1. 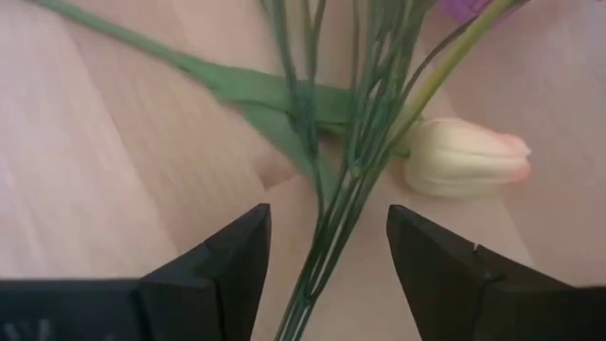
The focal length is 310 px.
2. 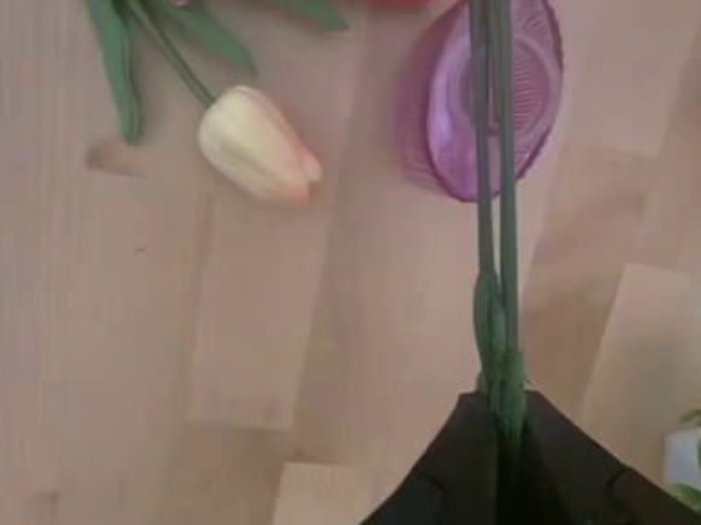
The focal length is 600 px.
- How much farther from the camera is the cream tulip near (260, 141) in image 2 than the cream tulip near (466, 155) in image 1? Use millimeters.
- 89 mm.
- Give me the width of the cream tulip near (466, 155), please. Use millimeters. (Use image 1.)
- 32 mm.
